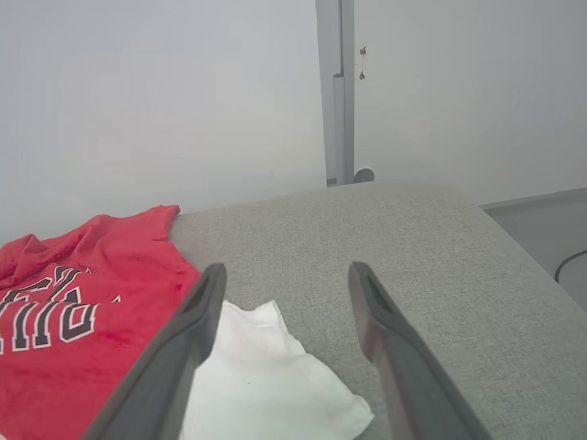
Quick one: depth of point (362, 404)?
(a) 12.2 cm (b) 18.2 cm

(b) 18.2 cm

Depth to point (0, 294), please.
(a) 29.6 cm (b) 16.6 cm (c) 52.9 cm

(a) 29.6 cm

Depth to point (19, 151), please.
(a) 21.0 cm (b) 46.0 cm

(b) 46.0 cm

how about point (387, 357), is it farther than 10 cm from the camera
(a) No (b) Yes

(a) No

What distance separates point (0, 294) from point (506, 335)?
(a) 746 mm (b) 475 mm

(b) 475 mm

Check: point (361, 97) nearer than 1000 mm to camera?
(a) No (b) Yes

(b) Yes

